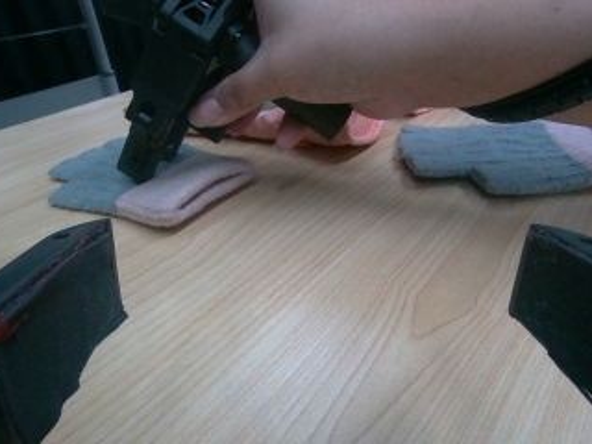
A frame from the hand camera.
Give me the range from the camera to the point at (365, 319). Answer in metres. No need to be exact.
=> Somewhere near 0.17 metres.
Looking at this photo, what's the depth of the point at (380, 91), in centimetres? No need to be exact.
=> Approximately 20 centimetres.
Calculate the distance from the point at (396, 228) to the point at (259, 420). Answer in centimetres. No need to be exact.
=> About 13 centimetres apart.
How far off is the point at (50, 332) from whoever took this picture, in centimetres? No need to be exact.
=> Approximately 7 centimetres.
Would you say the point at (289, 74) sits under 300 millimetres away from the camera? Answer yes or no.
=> Yes
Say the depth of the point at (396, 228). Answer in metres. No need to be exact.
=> 0.23 metres.
